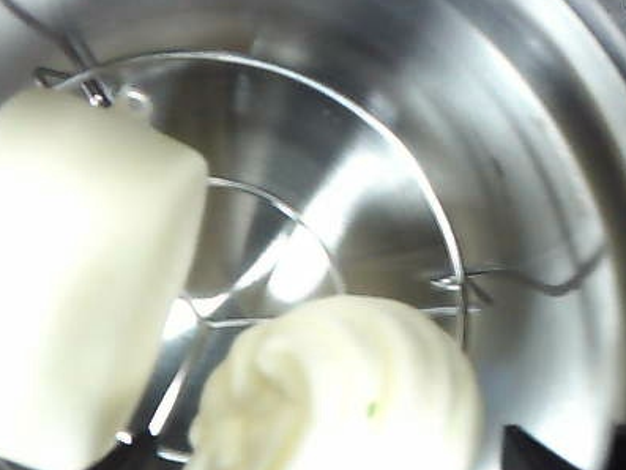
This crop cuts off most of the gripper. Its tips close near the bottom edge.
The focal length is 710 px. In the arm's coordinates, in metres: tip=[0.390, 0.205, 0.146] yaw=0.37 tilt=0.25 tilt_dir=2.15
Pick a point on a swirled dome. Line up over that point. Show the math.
Swirled dome: at (333, 442)
Spot straight below the gripper: (335, 452)
Gap right in the picture ~ 0.000 m
Gap up in the picture ~ 0.005 m
Picture right, in the arm's axes = (cos(yaw), sin(yaw)) = (cos(0.37), sin(0.37)) = (0.932, 0.362)
Picture up, in the arm's axes = (-sin(yaw), cos(yaw)) = (-0.362, 0.932)
Move = gap right * picture right + gap up * picture up = 0.000 * (0.932, 0.362) + 0.005 * (-0.362, 0.932) = (-0.002, 0.005) m
Goal = tip + move = (0.390, 0.205) + (-0.002, 0.005) = (0.388, 0.210) m
Length of the move = sqrt((-0.002)**2 + 0.005**2) = 0.005 m
Lined up already (within 0.02 m)? 0.005 < 0.02, so yes
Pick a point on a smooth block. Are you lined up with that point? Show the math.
Smooth block: at (41, 294)
Spot straight below the gripper: (335, 452)
Gap right in the picture ~ -0.042 m
Gap up in the picture ~ 0.030 m
Picture right, in the arm's axes = (cos(yaw), sin(yaw)) = (cos(0.37), sin(0.37)) = (0.932, 0.362)
Picture up, in the arm's axes = (-sin(yaw), cos(yaw)) = (-0.362, 0.932)
Move = gap right * picture right + gap up * picture up = -0.042 * (0.932, 0.362) + 0.030 * (-0.362, 0.932) = (-0.050, 0.013) m
Goal = tip + move = (0.390, 0.205) + (-0.050, 0.013) = (0.340, 0.218) m
Length of the move = sqrt((-0.050)**2 + 0.013**2) = 0.052 m
Lined up (within 0.02 m)? 0.052 >= 0.02, so no
